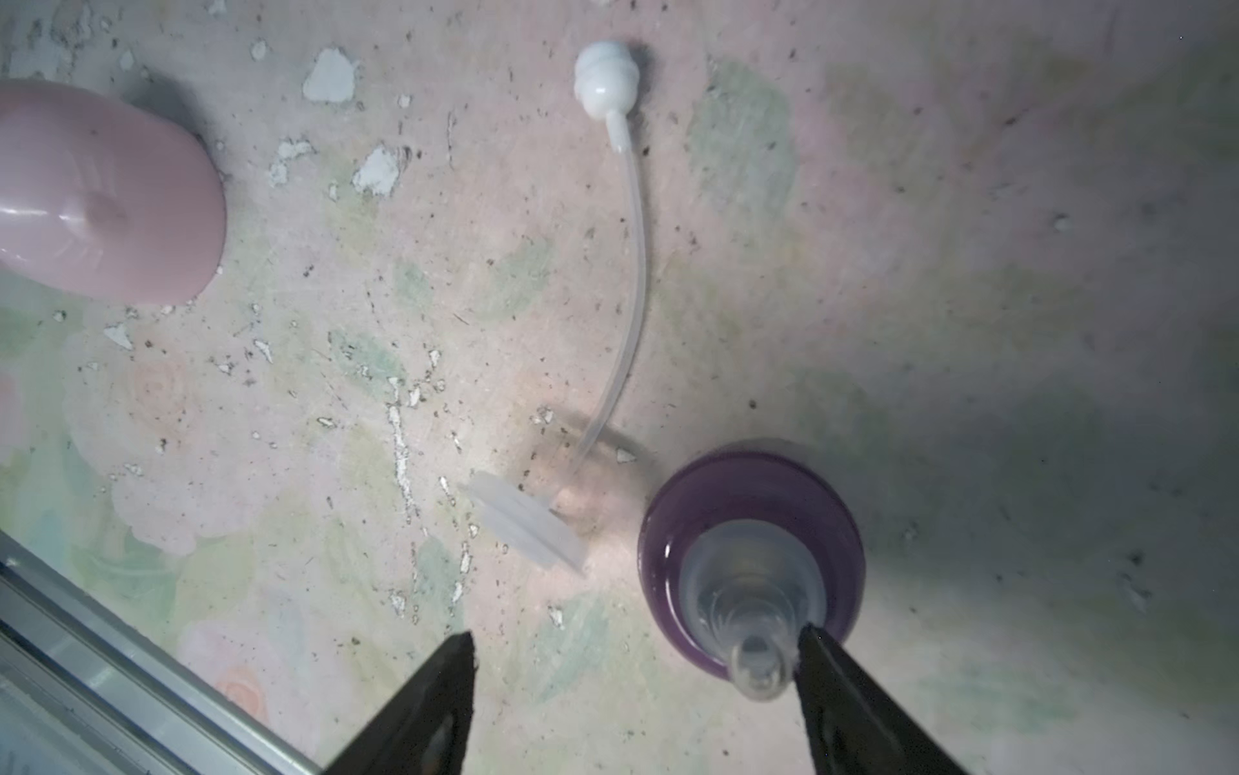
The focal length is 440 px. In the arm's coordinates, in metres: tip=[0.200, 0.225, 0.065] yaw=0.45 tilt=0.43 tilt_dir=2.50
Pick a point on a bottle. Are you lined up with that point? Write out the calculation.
Bottle: pixel (110, 181)
Where the gripper would land: (654, 569)
Gap right in the image ≈ -0.175 m
Gap up in the image ≈ 0.112 m
Image right, in the arm's axes = (cos(yaw), sin(yaw)) = (cos(0.45), sin(0.45)) = (0.900, 0.435)
Image up, in the arm's axes = (-sin(yaw), cos(yaw)) = (-0.435, 0.900)
Move = gap right · image right + gap up · image up = -0.175 · (0.900, 0.435) + 0.112 · (-0.435, 0.900) = (-0.206, 0.025) m
Goal = tip + move = (0.200, 0.225) + (-0.206, 0.025) = (-0.006, 0.250) m
Length of the move = √((-0.206)² + 0.025²) = 0.208 m
Lined up (within 0.02 m)? 0.208 ≥ 0.02, so no
